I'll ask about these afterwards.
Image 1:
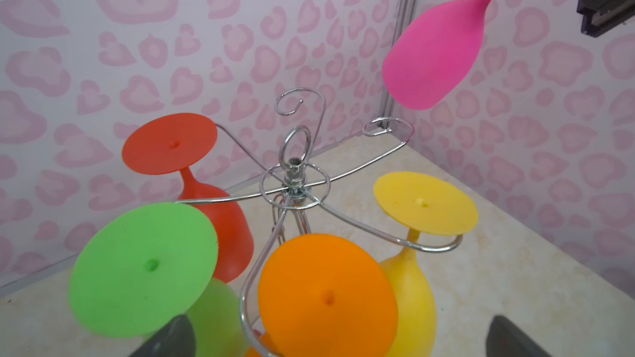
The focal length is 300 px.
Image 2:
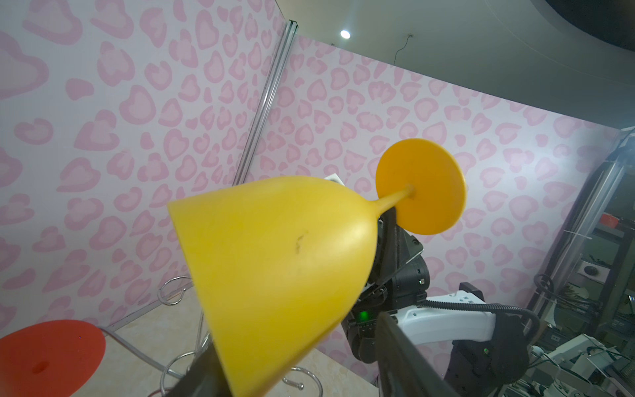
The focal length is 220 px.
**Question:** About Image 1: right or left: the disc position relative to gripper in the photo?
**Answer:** left

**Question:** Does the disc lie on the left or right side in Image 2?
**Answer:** right

